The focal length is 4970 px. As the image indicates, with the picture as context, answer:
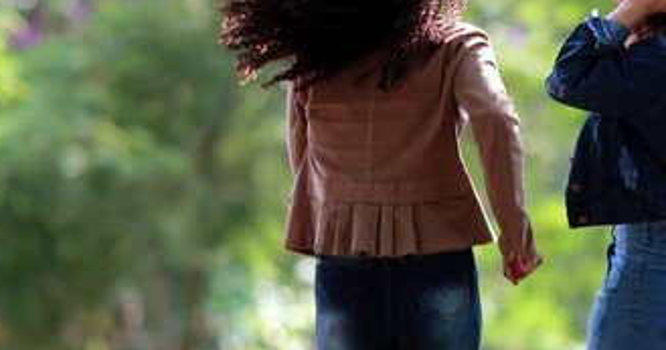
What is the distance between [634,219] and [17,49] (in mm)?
23974

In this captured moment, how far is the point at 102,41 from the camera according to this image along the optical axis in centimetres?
2924

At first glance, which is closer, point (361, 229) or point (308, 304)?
point (361, 229)

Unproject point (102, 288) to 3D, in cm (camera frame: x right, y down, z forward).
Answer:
(-135, 66, 2912)

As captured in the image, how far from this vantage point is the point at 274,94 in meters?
26.8

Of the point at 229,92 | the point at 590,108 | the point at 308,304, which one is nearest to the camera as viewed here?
the point at 590,108

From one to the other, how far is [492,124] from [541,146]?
2094 cm

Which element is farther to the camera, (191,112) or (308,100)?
(191,112)

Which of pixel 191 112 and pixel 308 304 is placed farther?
pixel 308 304

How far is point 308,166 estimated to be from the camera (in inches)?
342

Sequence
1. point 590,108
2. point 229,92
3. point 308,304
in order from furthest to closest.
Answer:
point 308,304, point 229,92, point 590,108

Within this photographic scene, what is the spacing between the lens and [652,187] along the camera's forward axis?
320 inches

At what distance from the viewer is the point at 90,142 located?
92.1 ft

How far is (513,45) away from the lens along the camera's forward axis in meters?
28.1

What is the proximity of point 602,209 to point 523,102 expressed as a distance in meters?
19.3

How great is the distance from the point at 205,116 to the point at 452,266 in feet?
67.9

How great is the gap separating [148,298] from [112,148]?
16.2 ft

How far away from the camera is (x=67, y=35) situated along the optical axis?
32274mm

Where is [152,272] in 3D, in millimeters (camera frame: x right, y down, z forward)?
(-1133, 611, 31318)

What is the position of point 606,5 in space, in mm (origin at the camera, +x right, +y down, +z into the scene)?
(1383, -860, 25142)

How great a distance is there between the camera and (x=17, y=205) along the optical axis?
91.2 ft

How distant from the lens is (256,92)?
2765cm

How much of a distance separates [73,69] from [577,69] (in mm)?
21083
